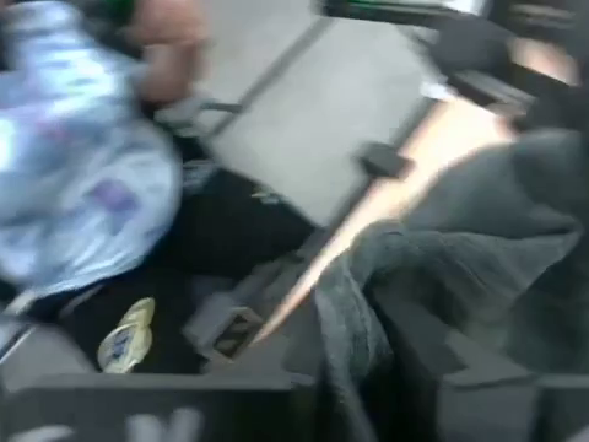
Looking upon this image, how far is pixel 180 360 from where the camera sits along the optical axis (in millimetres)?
713

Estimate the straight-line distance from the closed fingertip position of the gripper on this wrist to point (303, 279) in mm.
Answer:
259

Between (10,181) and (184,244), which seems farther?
(184,244)

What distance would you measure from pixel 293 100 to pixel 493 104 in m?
1.823

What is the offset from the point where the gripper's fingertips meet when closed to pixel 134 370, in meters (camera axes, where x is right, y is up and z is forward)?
(-0.292, -0.239, 0.590)

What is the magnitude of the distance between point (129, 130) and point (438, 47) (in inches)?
28.16

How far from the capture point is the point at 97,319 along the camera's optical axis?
756 millimetres

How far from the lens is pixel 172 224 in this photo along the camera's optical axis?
0.828 meters

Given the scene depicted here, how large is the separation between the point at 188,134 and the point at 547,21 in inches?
28.77

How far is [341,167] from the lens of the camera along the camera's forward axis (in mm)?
1586

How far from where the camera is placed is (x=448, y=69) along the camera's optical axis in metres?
0.200

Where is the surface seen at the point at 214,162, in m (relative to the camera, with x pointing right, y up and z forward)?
(-0.177, 0.129, 0.894)

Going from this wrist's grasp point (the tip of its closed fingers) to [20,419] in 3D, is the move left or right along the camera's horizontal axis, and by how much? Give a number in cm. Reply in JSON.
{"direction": "left", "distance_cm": 4.1}

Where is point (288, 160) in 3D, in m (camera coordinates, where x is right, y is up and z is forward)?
(-0.021, 0.262, 1.733)

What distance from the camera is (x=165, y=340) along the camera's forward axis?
728mm

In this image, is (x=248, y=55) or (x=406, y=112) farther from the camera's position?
(x=248, y=55)

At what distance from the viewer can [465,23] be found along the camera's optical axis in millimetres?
188

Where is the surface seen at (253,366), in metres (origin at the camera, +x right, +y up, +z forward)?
(-0.006, -0.022, 0.061)

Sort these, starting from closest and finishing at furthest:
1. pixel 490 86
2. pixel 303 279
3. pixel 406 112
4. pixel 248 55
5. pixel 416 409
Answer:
pixel 416 409 < pixel 490 86 < pixel 303 279 < pixel 406 112 < pixel 248 55

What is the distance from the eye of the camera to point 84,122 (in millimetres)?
716

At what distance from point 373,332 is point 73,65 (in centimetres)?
82.0

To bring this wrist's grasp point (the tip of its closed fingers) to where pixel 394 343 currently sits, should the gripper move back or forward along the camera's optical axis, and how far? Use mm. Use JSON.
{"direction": "back", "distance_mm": 25}

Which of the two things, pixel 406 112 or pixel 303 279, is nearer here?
pixel 303 279

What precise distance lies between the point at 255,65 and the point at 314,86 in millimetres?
506

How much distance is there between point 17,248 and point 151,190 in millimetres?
253

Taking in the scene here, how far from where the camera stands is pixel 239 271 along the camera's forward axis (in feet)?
2.809

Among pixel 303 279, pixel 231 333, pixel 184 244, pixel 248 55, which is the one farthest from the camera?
pixel 248 55
